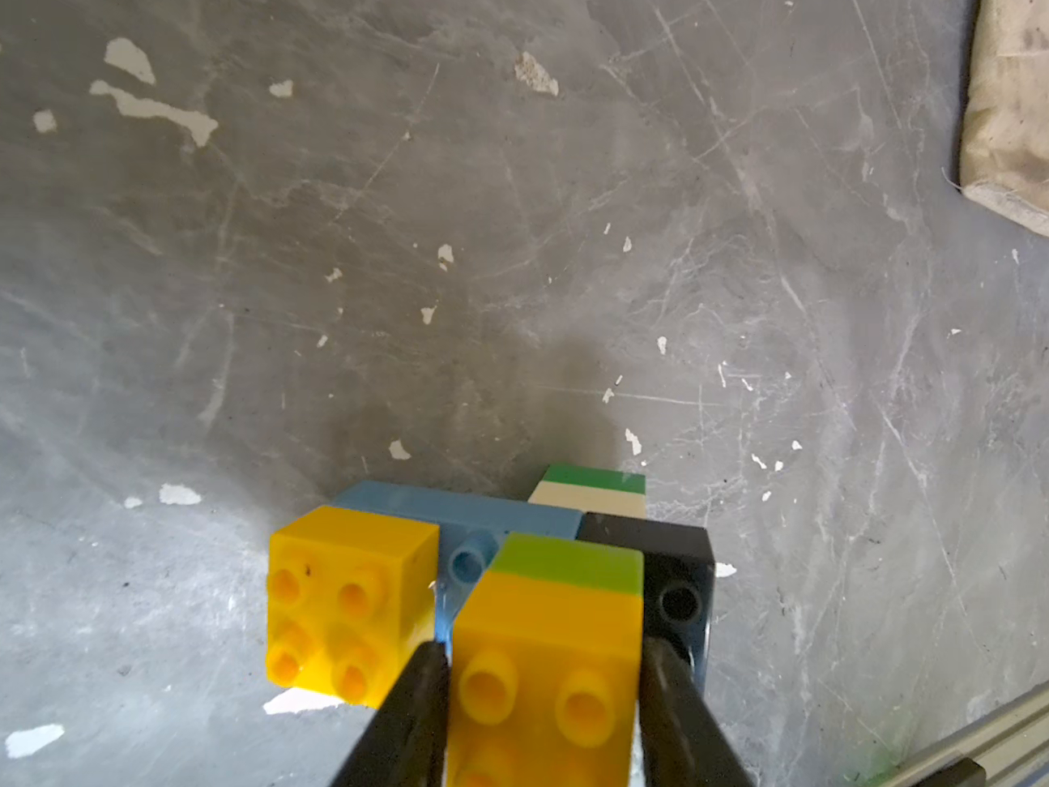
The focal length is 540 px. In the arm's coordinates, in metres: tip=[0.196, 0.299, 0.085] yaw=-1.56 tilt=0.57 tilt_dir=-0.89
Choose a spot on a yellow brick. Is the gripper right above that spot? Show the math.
Yellow brick: at (352, 563)
Where the gripper would land: (540, 667)
Offset right in the image ≈ -0.028 m
Offset up in the image ≈ 0.010 m
Image right, in the arm's axes = (cos(yaw), sin(yaw)) = (cos(-1.56), sin(-1.56)) = (0.011, -1.000)
Image up, in the arm's axes = (-sin(yaw), cos(yaw)) = (1.000, 0.011)
Move = offset right × image right + offset up × image up = -0.028 × (0.011, -1.000) + 0.010 × (1.000, 0.011) = (0.010, 0.028) m
New position = tip + move = (0.196, 0.299) + (0.010, 0.028) = (0.206, 0.327) m
Length of the move = √(0.010² + 0.028²) = 0.030 m
Lined up (within 0.02 m)? 0.030 ≥ 0.02, so no
